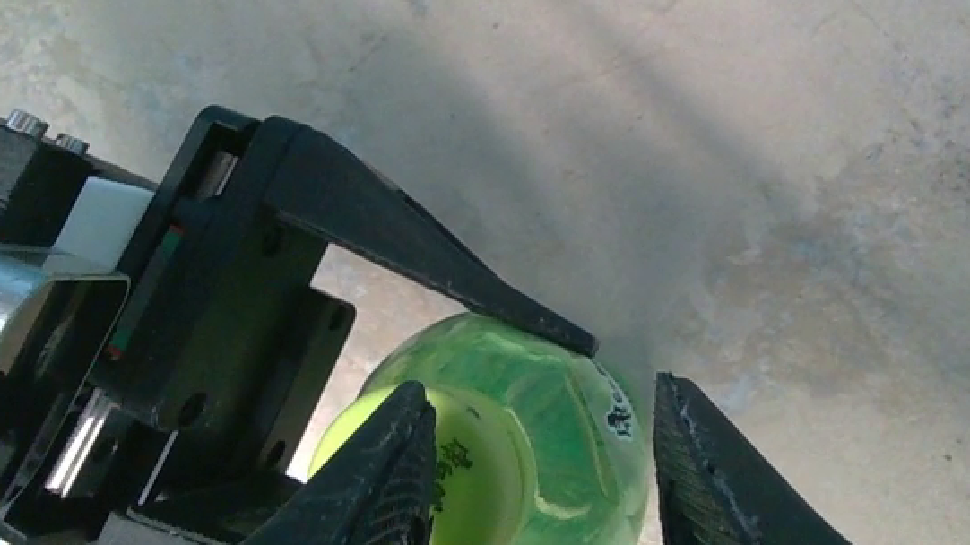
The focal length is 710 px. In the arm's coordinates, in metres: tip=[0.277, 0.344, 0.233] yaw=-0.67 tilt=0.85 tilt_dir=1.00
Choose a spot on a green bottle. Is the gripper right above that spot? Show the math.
Green bottle: at (533, 492)
Spot straight below the gripper: (573, 426)
Offset right in the picture ~ -0.006 m
Offset up in the picture ~ -0.011 m
Picture right, in the arm's axes = (cos(yaw), sin(yaw)) = (cos(-0.67), sin(-0.67)) = (0.784, -0.621)
Picture up, in the arm's axes = (-sin(yaw), cos(yaw)) = (0.621, 0.784)
Move = offset right * picture right + offset up * picture up = -0.006 * (0.784, -0.621) + (-0.011) * (0.621, 0.784) = (-0.012, -0.005) m
New position = tip + move = (0.277, 0.344) + (-0.012, -0.005) = (0.265, 0.339) m
Length of the move = sqrt((-0.012)**2 + (-0.005)**2) = 0.013 m
Lined up (within 0.02 m)? 0.013 < 0.02, so yes
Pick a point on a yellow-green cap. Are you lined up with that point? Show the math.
Yellow-green cap: at (486, 470)
Spot straight below the gripper: (573, 426)
Offset right in the picture ~ -0.010 m
Offset up in the picture ~ -0.007 m
Picture right, in the arm's axes = (cos(yaw), sin(yaw)) = (cos(-0.67), sin(-0.67)) = (0.784, -0.621)
Picture up, in the arm's axes = (-sin(yaw), cos(yaw)) = (0.621, 0.784)
Move = offset right * picture right + offset up * picture up = -0.010 * (0.784, -0.621) + (-0.007) * (0.621, 0.784) = (-0.012, 0.001) m
New position = tip + move = (0.277, 0.344) + (-0.012, 0.001) = (0.265, 0.345) m
Length of the move = sqrt((-0.012)**2 + 0.001**2) = 0.012 m
Lined up (within 0.02 m)? 0.012 < 0.02, so yes
